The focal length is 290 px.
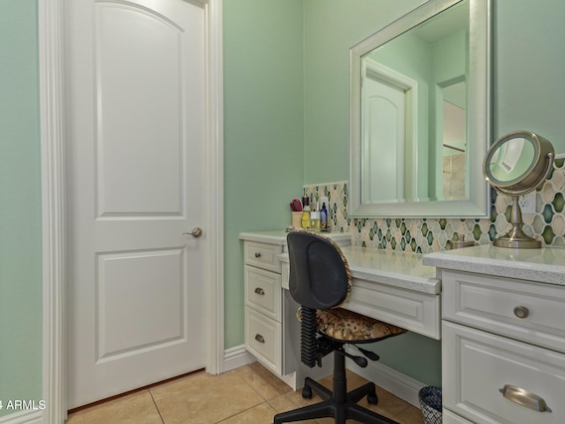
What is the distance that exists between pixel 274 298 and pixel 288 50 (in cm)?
186

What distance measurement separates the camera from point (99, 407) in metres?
1.65

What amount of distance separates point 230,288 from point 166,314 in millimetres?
424

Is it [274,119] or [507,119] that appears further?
[274,119]

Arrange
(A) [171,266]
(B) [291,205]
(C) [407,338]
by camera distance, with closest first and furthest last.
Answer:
(C) [407,338] < (A) [171,266] < (B) [291,205]

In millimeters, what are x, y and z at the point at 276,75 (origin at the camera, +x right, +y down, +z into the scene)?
(-42, -1031, 2236)

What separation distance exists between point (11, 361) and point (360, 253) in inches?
70.5

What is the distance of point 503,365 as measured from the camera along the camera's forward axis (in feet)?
2.58

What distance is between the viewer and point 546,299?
0.71 meters

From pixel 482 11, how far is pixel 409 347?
65.6 inches

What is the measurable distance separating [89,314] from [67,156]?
865mm

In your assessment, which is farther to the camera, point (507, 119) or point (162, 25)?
point (162, 25)

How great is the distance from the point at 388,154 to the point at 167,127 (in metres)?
1.38

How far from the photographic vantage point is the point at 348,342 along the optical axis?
3.94 feet

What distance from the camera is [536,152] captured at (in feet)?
3.36

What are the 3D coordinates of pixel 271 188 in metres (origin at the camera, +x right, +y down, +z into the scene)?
(-0.08, -0.18, 2.21)

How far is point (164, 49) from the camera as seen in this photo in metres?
1.87

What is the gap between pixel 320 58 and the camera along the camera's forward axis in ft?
7.23

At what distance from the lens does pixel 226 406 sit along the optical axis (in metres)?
1.61

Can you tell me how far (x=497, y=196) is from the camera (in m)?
1.22

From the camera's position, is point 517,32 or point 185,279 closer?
point 517,32

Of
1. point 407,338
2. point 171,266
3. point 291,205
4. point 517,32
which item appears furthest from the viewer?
point 291,205

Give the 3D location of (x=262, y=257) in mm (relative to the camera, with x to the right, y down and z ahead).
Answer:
(-123, 288, 1863)
